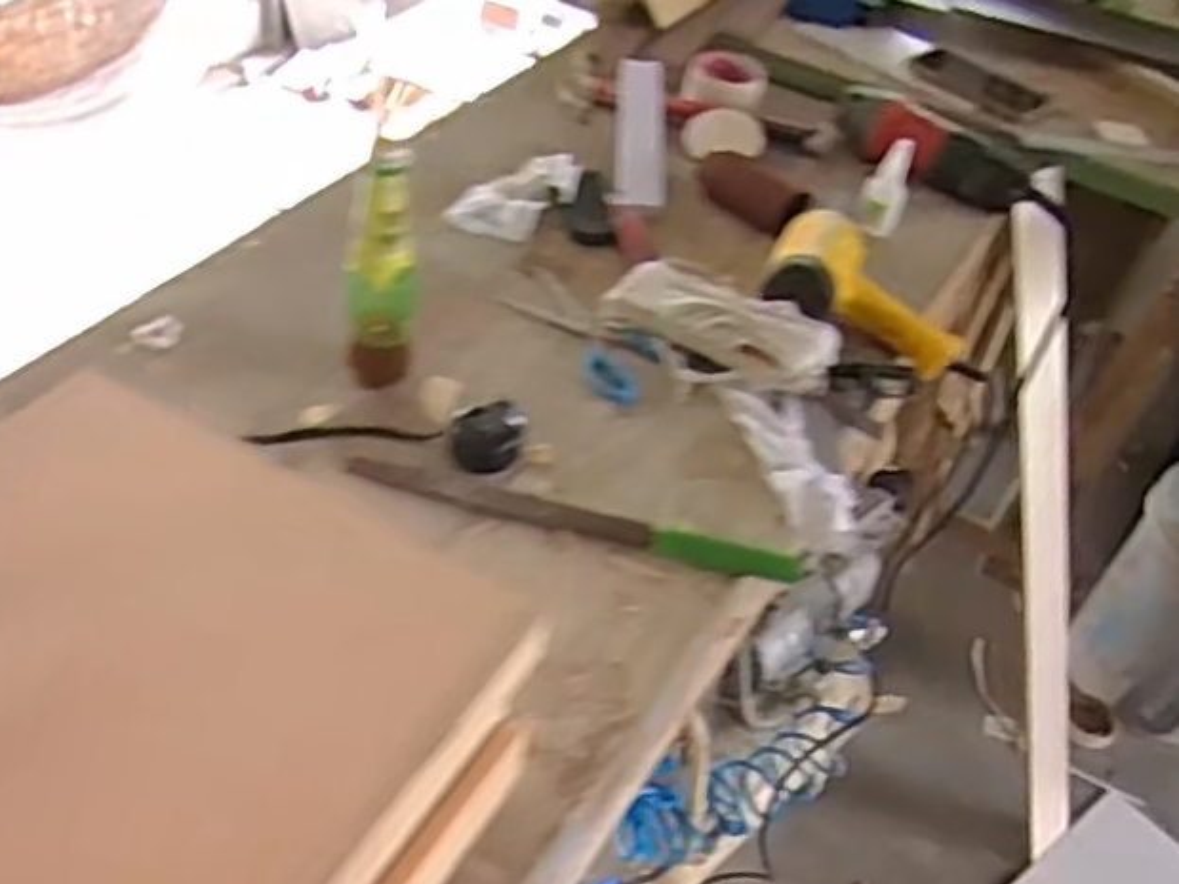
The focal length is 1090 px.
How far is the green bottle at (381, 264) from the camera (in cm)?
88.9
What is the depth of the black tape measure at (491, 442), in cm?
90.2
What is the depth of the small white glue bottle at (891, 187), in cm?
114.8
